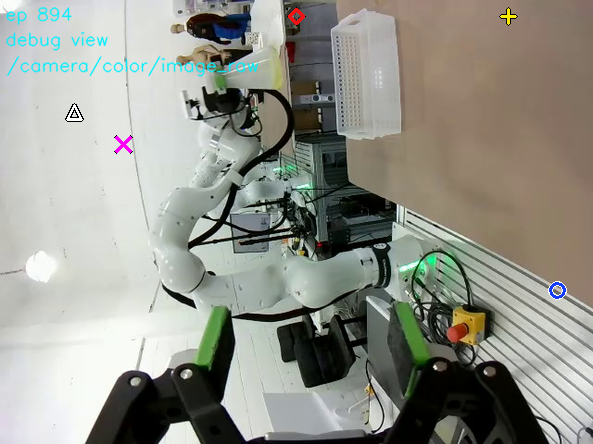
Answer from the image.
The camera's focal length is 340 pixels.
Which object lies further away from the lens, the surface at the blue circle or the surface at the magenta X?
surface at the magenta X
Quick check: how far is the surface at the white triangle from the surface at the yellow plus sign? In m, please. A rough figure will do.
4.0
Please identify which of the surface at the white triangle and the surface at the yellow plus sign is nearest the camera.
surface at the yellow plus sign
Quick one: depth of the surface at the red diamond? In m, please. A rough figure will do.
3.3
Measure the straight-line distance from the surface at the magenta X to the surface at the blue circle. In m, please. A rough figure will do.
3.9
